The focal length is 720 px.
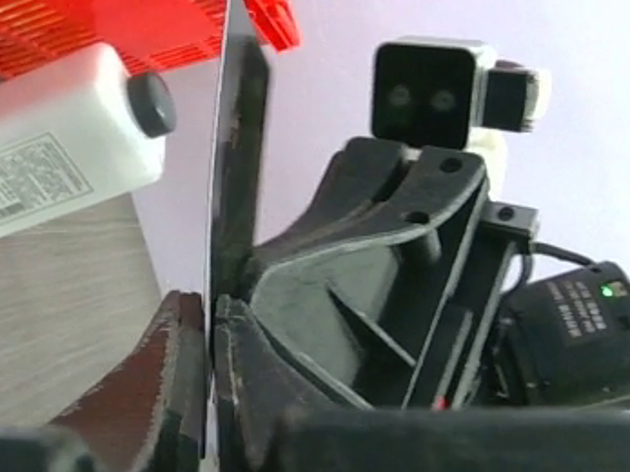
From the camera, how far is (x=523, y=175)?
0.79 meters

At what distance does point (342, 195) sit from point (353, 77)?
23.41 inches

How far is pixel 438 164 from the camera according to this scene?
0.823 feet

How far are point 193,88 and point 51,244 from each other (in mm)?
318

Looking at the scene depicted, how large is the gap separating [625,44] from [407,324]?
2.142 ft

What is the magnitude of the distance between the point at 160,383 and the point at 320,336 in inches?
4.12

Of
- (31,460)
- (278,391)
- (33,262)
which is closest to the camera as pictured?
(31,460)

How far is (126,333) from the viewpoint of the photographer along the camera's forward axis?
66.8 cm

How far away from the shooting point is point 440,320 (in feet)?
0.77

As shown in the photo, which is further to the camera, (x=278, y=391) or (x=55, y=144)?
(x=55, y=144)

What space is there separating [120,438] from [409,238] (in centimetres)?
15.4

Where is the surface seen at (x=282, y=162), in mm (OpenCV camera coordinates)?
(-39, -84, 822)

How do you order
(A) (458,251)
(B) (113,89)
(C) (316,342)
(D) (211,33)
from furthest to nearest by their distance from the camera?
(D) (211,33) > (B) (113,89) > (A) (458,251) > (C) (316,342)

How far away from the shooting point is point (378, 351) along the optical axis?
219 millimetres

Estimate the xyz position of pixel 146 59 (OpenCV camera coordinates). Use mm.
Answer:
(-146, -153, 600)

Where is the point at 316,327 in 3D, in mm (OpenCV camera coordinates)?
(0, 25, 195)

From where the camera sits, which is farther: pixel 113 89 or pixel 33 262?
pixel 33 262

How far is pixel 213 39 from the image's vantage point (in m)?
0.59

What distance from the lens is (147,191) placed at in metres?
0.83

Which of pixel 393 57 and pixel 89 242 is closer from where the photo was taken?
pixel 393 57

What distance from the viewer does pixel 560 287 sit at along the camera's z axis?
1.009 feet

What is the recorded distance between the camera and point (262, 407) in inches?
3.43

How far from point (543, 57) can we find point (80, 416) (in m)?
0.78
